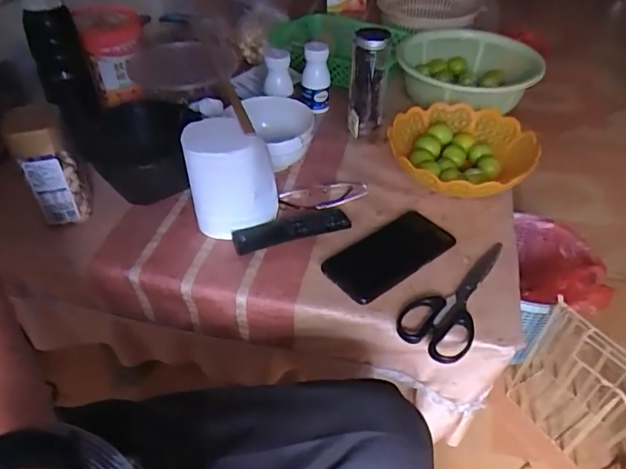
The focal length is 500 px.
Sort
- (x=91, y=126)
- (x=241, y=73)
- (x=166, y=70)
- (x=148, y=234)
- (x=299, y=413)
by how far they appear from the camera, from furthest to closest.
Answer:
1. (x=241, y=73)
2. (x=166, y=70)
3. (x=91, y=126)
4. (x=148, y=234)
5. (x=299, y=413)

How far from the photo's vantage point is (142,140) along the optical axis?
71.1 cm

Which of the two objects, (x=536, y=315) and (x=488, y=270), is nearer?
(x=488, y=270)

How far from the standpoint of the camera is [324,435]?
381 millimetres

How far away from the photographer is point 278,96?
0.76 m

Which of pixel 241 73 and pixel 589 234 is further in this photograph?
pixel 589 234

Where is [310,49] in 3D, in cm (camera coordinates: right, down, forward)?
(-0.4, -28.9, 78.3)

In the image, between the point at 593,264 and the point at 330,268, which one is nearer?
the point at 330,268

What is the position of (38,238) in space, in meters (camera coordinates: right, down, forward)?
(-0.344, 0.005, 0.615)

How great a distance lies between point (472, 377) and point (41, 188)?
21.33 inches

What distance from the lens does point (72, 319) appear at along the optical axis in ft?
2.21

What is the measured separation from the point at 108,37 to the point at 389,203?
0.53 metres

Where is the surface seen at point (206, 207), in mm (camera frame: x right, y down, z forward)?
(-130, -33, 602)

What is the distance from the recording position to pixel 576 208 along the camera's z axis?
139.0cm

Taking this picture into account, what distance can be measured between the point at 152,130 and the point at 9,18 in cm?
37.4

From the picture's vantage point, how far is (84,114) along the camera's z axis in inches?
27.64

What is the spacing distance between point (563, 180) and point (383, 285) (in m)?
1.07

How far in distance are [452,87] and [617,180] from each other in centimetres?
89.1

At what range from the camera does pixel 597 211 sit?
1373mm

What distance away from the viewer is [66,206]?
615 millimetres

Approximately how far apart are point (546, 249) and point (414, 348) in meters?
0.54

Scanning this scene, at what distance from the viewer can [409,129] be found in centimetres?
76.3

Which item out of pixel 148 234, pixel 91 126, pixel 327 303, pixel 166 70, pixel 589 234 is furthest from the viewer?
pixel 589 234
